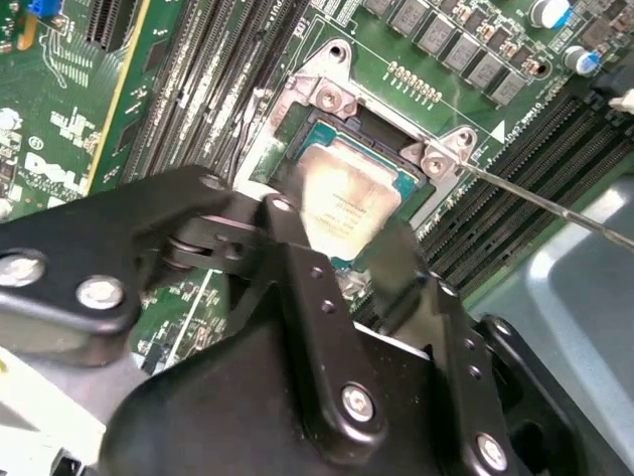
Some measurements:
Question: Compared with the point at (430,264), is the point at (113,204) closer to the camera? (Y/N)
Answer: Y.

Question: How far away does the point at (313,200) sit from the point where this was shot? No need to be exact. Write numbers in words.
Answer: Sixteen centimetres.

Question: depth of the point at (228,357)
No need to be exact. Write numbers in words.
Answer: Seven centimetres.

